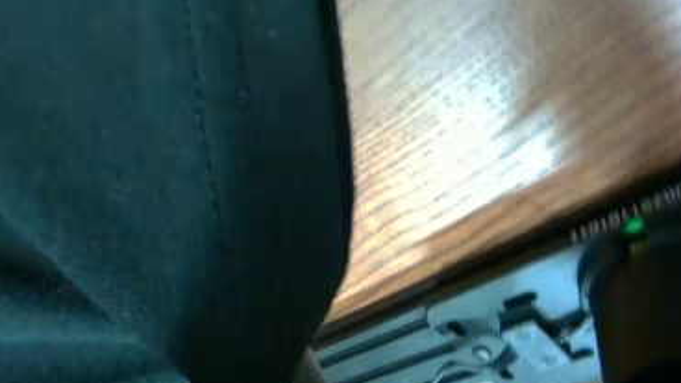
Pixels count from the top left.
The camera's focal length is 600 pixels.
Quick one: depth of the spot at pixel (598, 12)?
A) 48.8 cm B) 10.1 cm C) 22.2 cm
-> C
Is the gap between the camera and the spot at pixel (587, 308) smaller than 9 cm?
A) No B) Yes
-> A
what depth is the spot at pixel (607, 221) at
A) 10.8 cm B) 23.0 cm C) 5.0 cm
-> B
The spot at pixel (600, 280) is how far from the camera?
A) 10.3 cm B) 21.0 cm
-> B
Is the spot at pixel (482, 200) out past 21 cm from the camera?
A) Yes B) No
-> A
